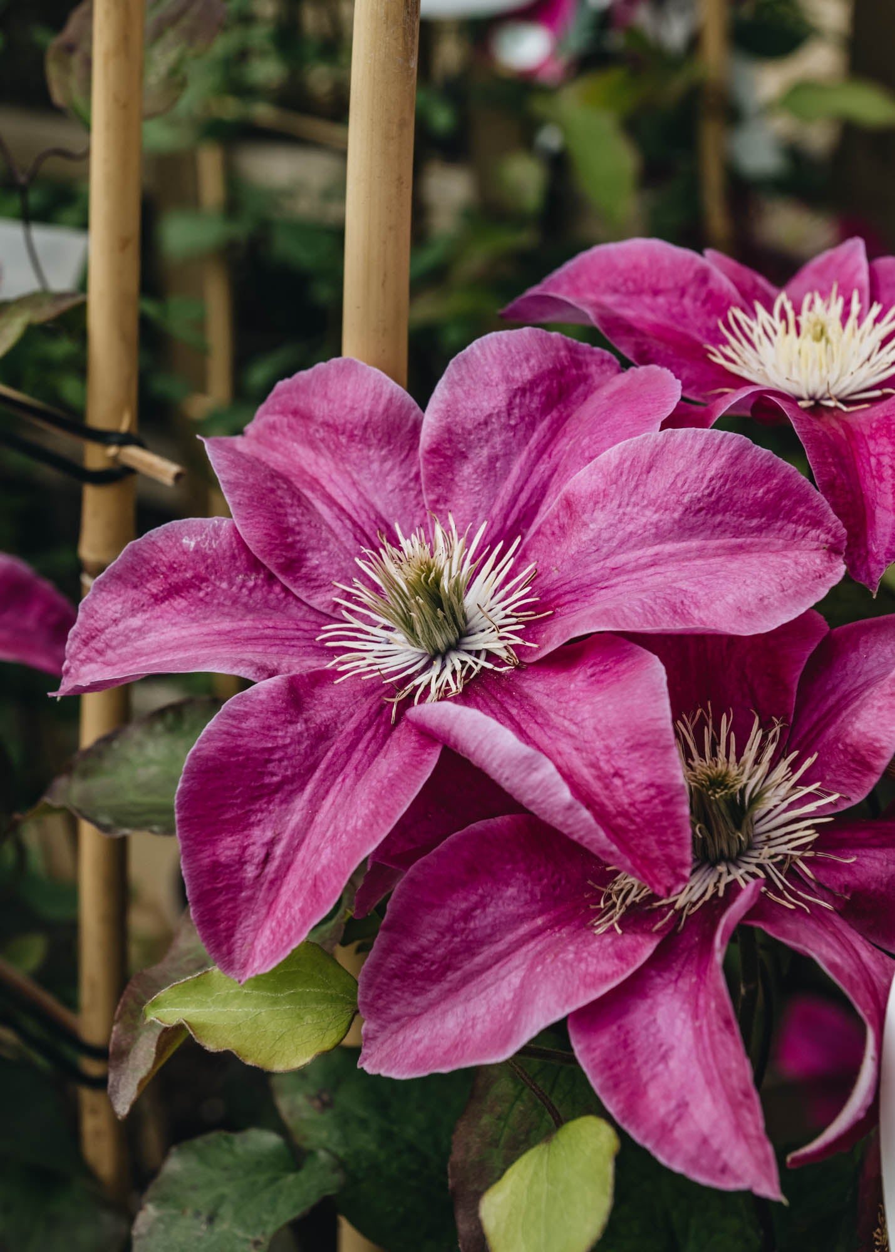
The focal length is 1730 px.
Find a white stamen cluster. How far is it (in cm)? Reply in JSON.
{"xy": [736, 824], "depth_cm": 31.5}
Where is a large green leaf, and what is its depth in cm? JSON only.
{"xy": [265, 1010], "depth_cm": 31.5}
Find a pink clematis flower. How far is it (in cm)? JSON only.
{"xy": [444, 617], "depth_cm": 32.7}
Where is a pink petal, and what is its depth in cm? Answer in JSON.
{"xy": [682, 539], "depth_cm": 30.4}
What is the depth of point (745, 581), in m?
0.295
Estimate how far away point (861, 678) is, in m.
0.314
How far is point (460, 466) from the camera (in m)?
0.341
